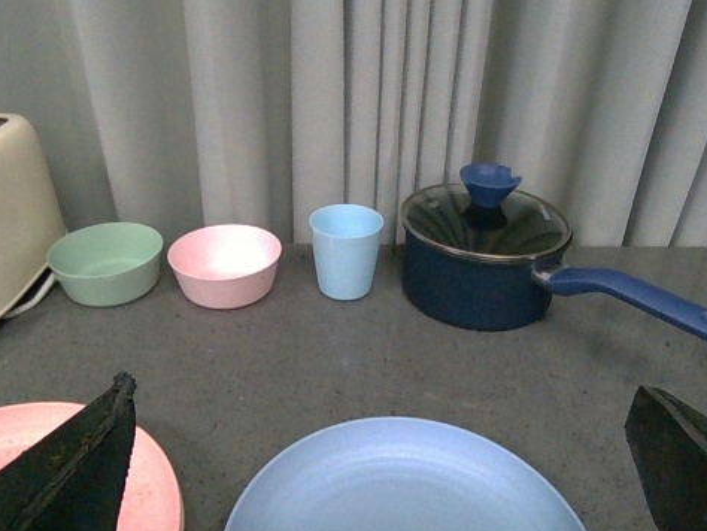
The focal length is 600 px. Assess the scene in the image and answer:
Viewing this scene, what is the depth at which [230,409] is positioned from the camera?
0.476 m

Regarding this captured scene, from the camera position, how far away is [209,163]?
67.1cm

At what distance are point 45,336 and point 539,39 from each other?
571 millimetres

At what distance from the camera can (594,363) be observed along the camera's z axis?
21.50 inches

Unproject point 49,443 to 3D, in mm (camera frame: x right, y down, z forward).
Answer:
(-42, 25, 79)

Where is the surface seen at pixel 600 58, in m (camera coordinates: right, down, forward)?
(0.267, -0.224, 0.653)

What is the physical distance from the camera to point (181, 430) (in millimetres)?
454

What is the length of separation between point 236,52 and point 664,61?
0.437 metres

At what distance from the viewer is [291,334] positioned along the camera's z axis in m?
0.566

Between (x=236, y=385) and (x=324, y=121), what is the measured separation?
0.300m

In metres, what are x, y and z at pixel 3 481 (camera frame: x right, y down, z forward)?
(-0.044, 0.027, 0.072)

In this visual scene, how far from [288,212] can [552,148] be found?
1.045ft

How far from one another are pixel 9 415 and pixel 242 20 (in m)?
0.422

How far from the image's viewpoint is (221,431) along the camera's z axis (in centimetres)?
45.5

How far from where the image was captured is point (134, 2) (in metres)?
0.592

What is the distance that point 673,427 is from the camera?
9.0cm

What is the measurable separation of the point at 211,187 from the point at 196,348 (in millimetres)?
222

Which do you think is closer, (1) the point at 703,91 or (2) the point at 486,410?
(2) the point at 486,410

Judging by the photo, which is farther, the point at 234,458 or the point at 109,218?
the point at 109,218

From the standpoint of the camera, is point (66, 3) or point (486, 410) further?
point (66, 3)

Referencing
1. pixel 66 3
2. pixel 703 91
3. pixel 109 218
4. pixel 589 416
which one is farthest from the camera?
pixel 109 218

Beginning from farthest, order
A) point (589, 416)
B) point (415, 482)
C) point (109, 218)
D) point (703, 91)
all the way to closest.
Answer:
point (109, 218) → point (703, 91) → point (589, 416) → point (415, 482)

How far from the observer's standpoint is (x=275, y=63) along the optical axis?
645mm
